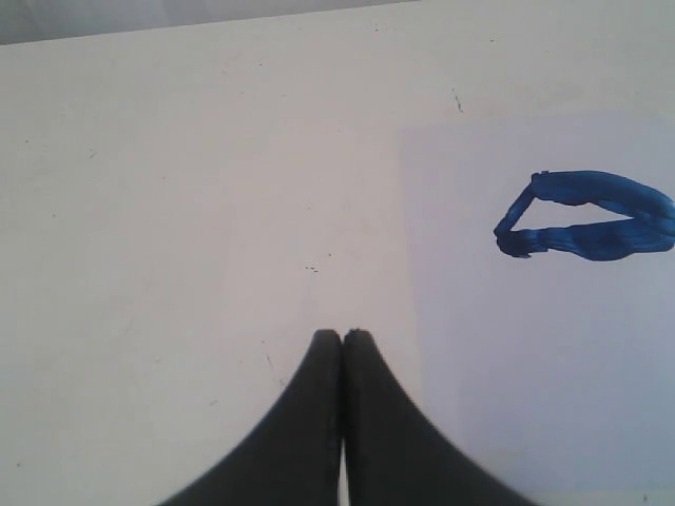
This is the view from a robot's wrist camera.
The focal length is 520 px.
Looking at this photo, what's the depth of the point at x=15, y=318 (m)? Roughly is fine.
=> Roughly 0.33 m
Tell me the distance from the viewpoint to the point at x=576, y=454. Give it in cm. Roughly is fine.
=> Roughly 23 cm
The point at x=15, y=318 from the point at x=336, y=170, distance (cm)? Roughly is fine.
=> Roughly 24 cm
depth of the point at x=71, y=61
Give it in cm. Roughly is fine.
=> Roughly 63 cm
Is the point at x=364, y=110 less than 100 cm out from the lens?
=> Yes
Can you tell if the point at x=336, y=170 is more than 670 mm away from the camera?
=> No
